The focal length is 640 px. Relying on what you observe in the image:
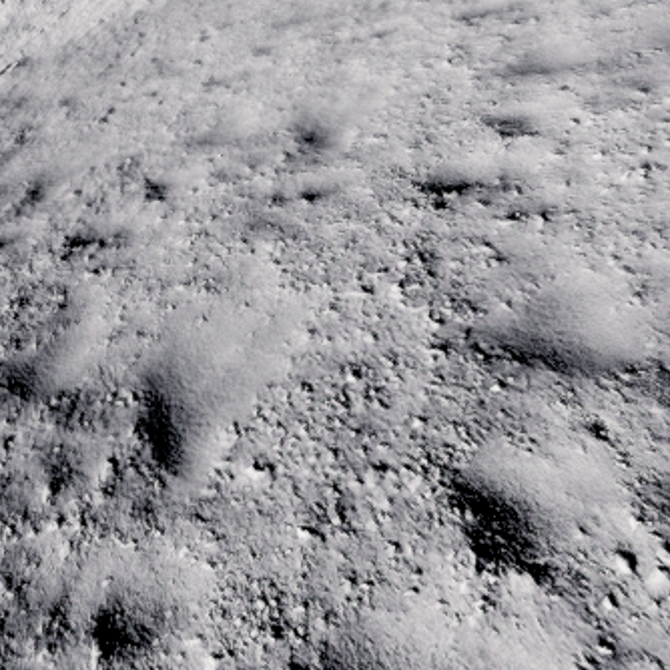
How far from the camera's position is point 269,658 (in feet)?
10.2

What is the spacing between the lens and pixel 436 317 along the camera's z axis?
4420 mm

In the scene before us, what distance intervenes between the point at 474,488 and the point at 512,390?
68 centimetres

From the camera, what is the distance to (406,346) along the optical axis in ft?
14.2

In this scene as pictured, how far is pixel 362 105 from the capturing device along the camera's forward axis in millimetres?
7492

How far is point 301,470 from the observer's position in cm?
385

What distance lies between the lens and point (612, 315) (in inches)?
154

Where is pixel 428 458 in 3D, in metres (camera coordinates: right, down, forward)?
(0.53, 0.67, 3.61)

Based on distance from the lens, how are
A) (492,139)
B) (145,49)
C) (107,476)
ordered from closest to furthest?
(107,476), (492,139), (145,49)

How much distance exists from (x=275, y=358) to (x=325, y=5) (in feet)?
29.1

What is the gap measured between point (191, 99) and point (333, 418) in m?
7.41

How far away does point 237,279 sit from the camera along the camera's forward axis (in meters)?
5.60

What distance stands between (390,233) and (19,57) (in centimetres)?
1579

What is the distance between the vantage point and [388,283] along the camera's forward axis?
487cm

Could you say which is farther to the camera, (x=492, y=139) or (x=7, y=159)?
(x=7, y=159)

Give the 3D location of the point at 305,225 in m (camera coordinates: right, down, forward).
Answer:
(-0.25, -1.03, 5.90)

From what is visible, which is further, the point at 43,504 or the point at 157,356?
the point at 157,356

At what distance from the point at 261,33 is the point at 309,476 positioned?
970cm

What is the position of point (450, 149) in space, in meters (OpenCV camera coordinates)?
(1.13, -1.81, 6.06)

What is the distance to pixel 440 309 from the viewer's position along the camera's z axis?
14.6ft

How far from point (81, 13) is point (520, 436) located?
1957 centimetres

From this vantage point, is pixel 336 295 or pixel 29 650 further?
pixel 336 295

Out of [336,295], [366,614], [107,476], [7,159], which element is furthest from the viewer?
[7,159]
